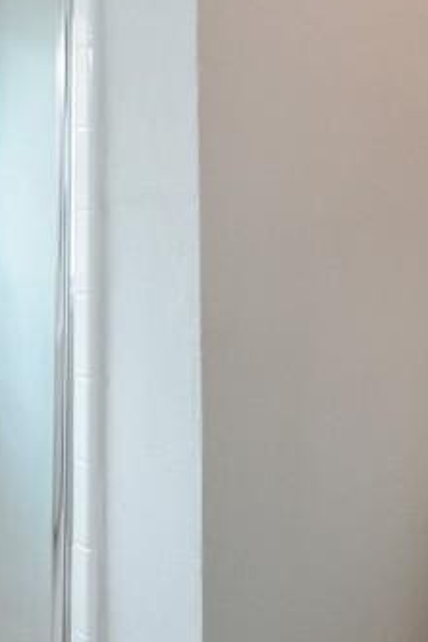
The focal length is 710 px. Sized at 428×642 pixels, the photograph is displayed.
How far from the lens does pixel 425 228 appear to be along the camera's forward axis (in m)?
1.72

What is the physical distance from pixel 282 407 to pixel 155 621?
0.43 meters

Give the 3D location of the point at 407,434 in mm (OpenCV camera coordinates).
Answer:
(470, 265, 1744)

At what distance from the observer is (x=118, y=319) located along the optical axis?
1381 mm

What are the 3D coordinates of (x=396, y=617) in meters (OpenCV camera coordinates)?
(0.44, 0.68, 1.79)

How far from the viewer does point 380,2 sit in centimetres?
150

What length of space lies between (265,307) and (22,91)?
0.82m

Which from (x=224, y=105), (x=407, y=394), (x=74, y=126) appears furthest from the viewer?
(x=407, y=394)

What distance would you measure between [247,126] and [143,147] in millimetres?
193

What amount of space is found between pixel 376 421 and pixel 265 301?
49cm

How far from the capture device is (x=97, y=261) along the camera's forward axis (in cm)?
139

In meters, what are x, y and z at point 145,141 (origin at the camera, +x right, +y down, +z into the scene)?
(-0.12, -0.33, 1.26)

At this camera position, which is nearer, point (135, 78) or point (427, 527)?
point (135, 78)

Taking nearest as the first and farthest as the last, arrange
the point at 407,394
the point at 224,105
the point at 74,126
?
the point at 224,105 → the point at 74,126 → the point at 407,394

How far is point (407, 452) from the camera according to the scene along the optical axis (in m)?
1.75

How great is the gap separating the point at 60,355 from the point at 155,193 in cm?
51

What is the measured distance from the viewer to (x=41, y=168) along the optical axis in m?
1.61

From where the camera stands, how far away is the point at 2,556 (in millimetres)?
1888

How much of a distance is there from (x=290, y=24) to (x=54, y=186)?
0.63 metres

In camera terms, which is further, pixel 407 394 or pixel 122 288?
pixel 407 394

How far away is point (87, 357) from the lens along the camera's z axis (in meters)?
1.42

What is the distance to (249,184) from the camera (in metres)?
1.26
